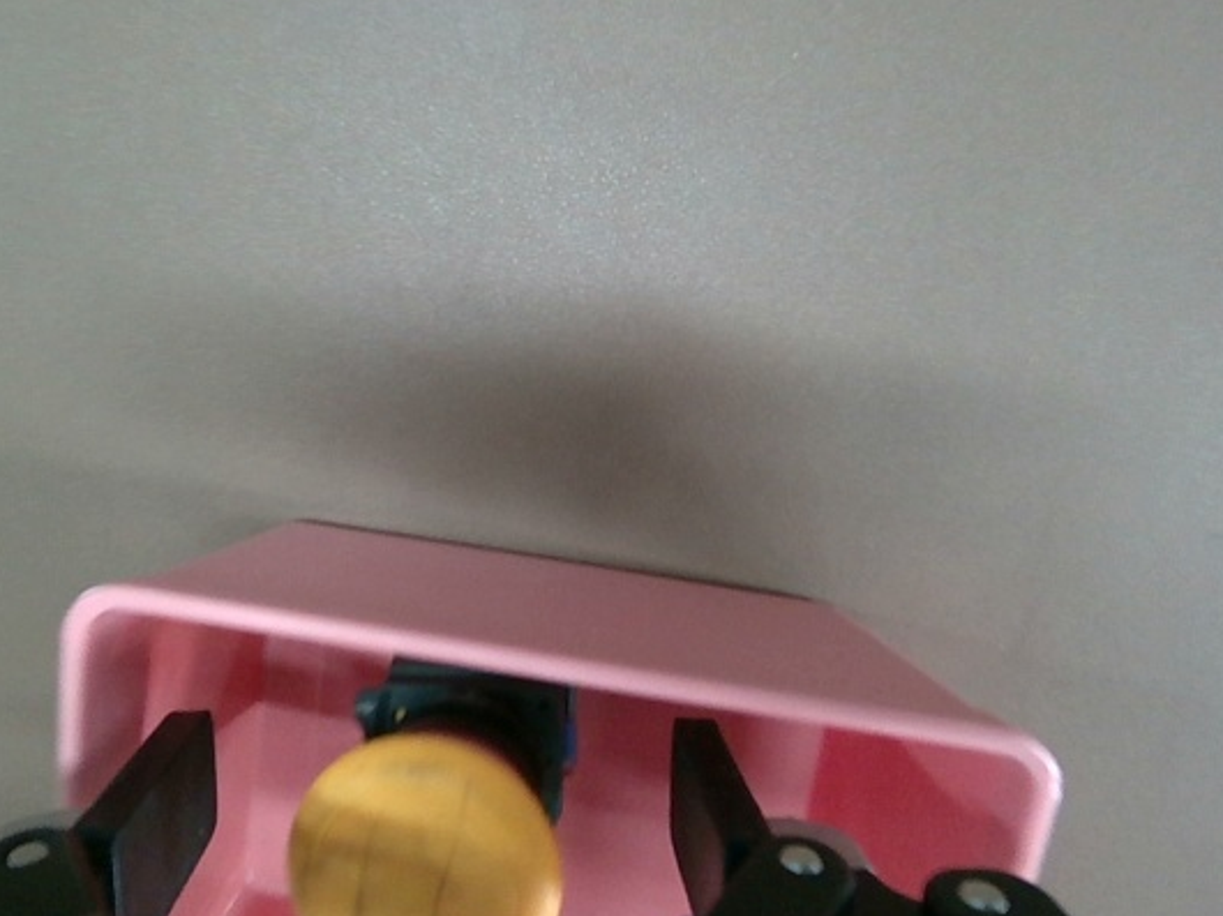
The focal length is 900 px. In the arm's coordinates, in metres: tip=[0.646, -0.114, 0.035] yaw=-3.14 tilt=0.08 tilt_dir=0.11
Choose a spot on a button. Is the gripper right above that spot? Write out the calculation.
Button: pixel (421, 854)
Spot straight below the gripper: (450, 750)
Error right in the image ≈ 0.001 m
Error up in the image ≈ 0.006 m (as if seen from straight overhead; perspective puts the point's pixel below the landing spot)
Image right, in the arm's axes = (cos(yaw), sin(yaw)) = (cos(-3.14), sin(-3.14)) = (-1.000, -0.002)
Image up, in the arm's axes = (-sin(yaw), cos(yaw)) = (0.002, -1.000)
Move = error right × image right + error up × image up = 0.001 × (-1.000, -0.002) + 0.006 × (0.002, -1.000) = (-0.001, -0.006) m
Target = tip + move = (0.646, -0.114) + (-0.001, -0.006) = (0.645, -0.120) m
Distance to move = √((-0.001)² + (-0.006)²) = 0.006 m
Lined up (within 0.02 m)? 0.006 < 0.02, so yes
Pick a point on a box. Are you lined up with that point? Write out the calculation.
Box: pixel (550, 633)
Spot straight below the gripper: (450, 750)
Error right in the image ≈ 0.019 m
Error up in the image ≈ 0.028 m
Image right, in the arm's axes = (cos(yaw), sin(yaw)) = (cos(-3.14), sin(-3.14)) = (-1.000, -0.002)
Image up, in the arm's axes = (-sin(yaw), cos(yaw)) = (0.002, -1.000)
Move = error right × image right + error up × image up = 0.019 × (-1.000, -0.002) + 0.028 × (0.002, -1.000) = (-0.019, -0.028) m
Target = tip + move = (0.646, -0.114) + (-0.019, -0.028) = (0.627, -0.142) m
Distance to move = √((-0.019)² + (-0.028)²) = 0.034 m
Lined up (within 0.02 m)? 0.034 ≥ 0.02, so no
